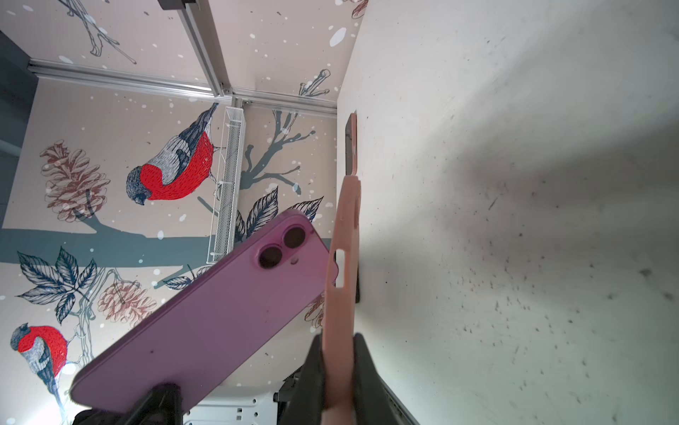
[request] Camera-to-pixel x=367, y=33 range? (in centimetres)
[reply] 53.1 cm
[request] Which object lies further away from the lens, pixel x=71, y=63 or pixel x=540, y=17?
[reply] Pixel x=71, y=63
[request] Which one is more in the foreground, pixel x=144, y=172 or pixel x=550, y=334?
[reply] Pixel x=550, y=334
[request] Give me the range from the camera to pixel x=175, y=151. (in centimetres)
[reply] 78.7 cm
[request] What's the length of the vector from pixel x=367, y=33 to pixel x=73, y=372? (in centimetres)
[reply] 109.2 cm
